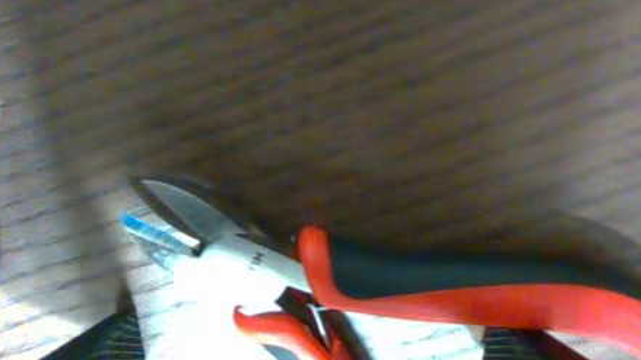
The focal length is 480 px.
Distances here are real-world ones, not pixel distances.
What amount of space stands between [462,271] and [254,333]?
0.041m

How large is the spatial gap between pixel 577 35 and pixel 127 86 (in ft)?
0.231

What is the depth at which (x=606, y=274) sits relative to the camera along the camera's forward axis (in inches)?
3.60

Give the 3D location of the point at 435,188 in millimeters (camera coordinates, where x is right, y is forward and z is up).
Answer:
(20, 83, -2)

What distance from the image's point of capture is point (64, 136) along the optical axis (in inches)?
3.03

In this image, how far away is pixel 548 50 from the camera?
0.074 m

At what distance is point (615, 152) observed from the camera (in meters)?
0.082

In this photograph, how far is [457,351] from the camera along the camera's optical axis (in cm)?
10.0

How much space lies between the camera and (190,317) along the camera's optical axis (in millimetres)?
93

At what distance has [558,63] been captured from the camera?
7.5 centimetres

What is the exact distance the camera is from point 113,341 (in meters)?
0.083

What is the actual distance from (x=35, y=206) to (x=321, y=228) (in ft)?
0.167

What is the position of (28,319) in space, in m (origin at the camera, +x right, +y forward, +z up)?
(-0.059, 0.093, -0.028)

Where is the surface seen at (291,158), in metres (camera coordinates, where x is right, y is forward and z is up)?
(-0.005, 0.080, 0.004)

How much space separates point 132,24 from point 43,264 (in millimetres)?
49

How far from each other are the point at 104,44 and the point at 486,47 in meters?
0.059

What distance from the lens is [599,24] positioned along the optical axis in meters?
0.073

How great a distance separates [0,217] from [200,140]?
1.58 inches
